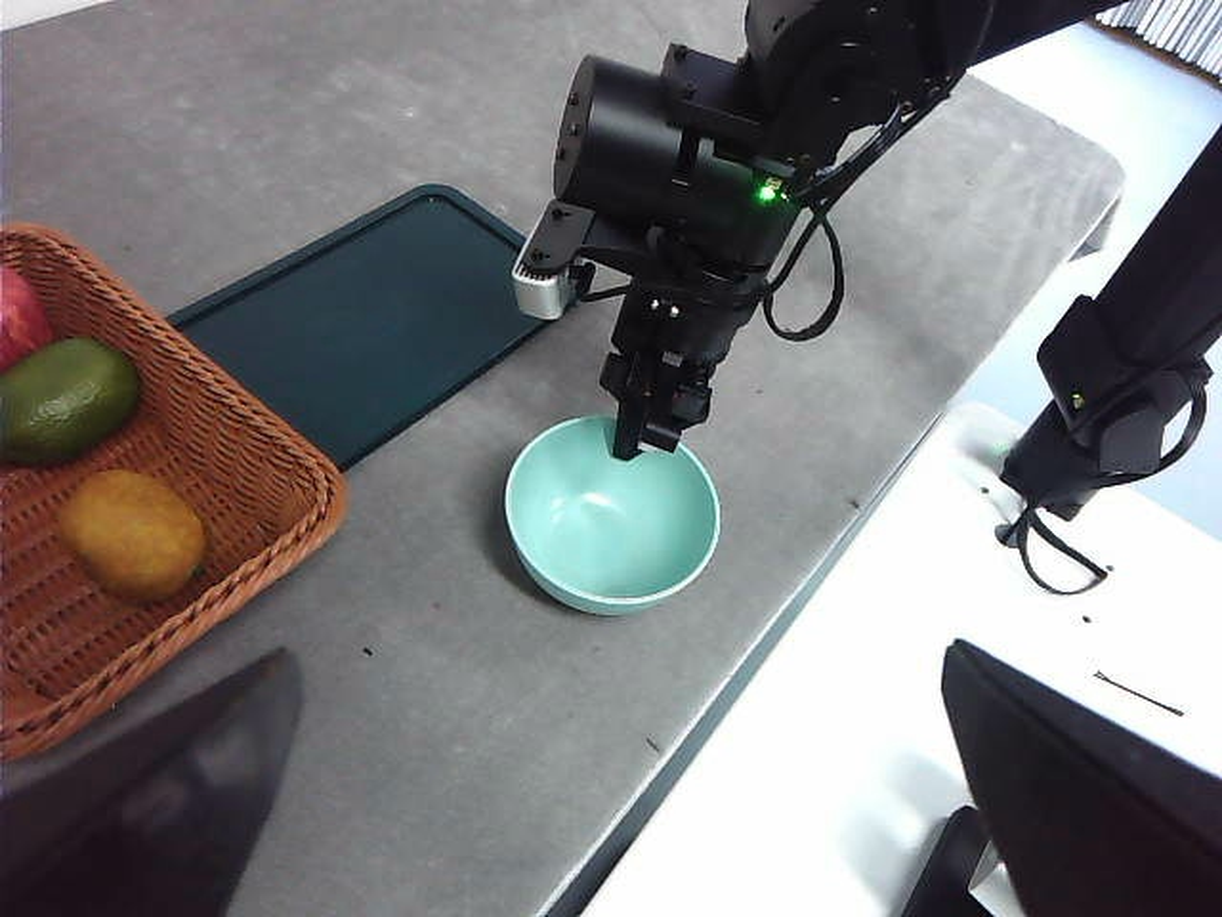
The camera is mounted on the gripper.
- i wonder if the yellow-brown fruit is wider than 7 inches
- No
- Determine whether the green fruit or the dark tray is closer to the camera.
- The green fruit
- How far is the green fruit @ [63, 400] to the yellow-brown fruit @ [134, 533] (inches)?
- Approx. 3.7 inches
